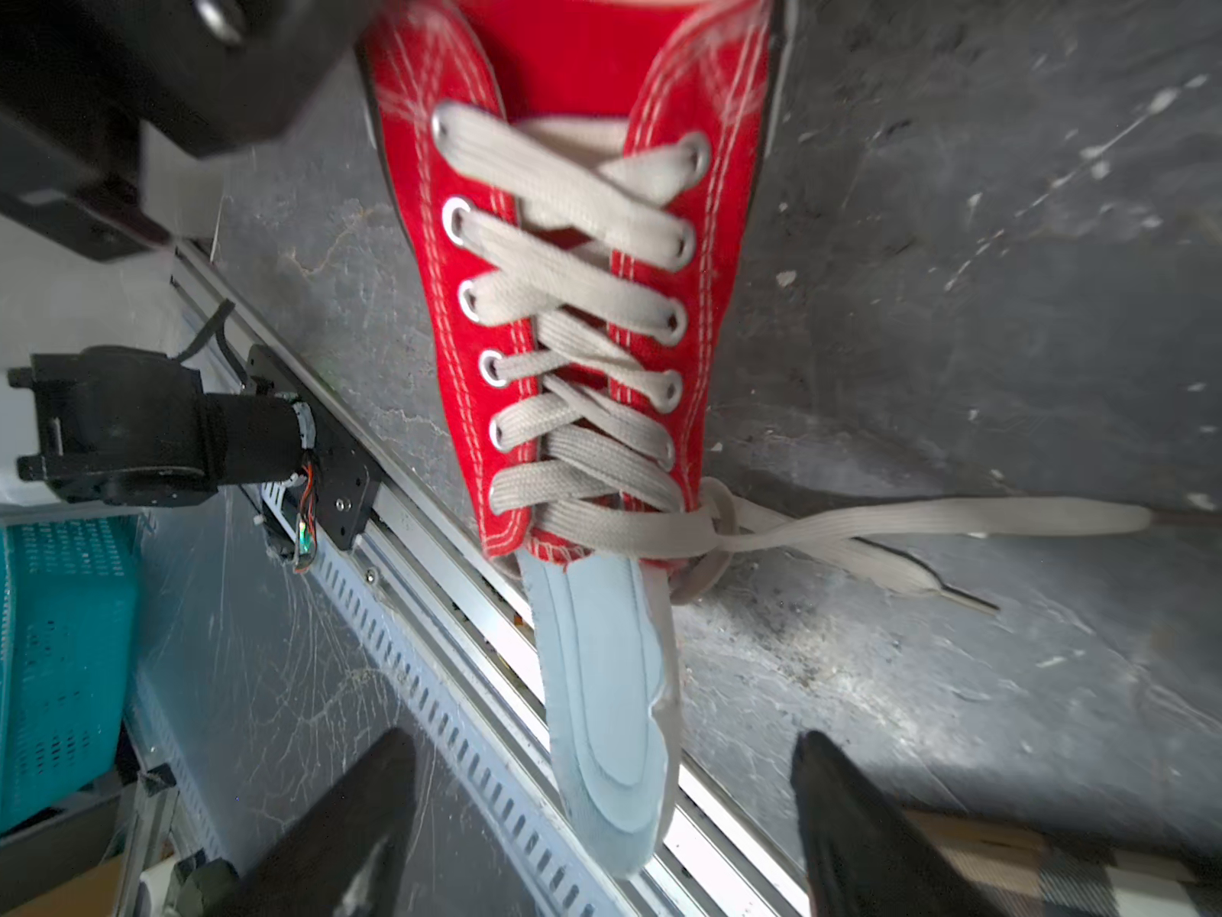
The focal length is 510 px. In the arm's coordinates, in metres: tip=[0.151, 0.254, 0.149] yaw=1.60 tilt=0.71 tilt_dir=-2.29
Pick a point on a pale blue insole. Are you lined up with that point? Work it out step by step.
Pale blue insole: at (602, 699)
Going straight down, the gripper lands at: (797, 587)
Offset right in the image ≈ -0.025 m
Offset up in the image ≈ -0.009 m
Image right, in the arm's axes = (cos(yaw), sin(yaw)) = (cos(1.60), sin(1.60)) = (-0.029, 1.000)
Image up, in the arm's axes = (-sin(yaw), cos(yaw)) = (-1.000, -0.029)
Move = offset right × image right + offset up × image up = -0.025 × (-0.029, 1.000) + (-0.009) × (-1.000, -0.029) = (0.010, -0.025) m
New position = tip + move = (0.151, 0.254) + (0.010, -0.025) = (0.161, 0.229) m
Length of the move = √(0.010² + (-0.025)²) = 0.027 m
Lined up (within 0.02 m)? 0.027 ≥ 0.02, so no
